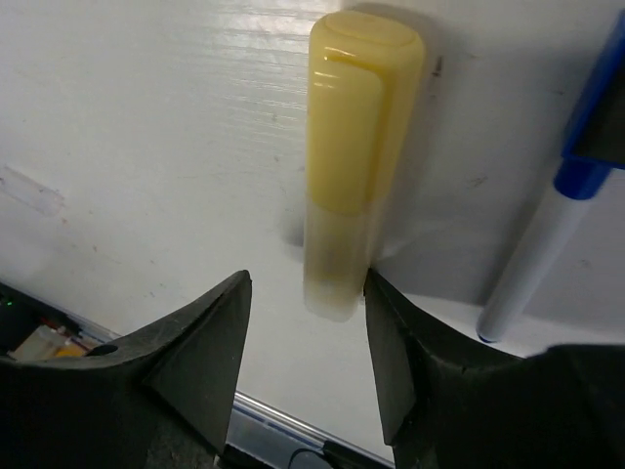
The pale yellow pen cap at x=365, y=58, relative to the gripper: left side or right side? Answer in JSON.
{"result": "right"}
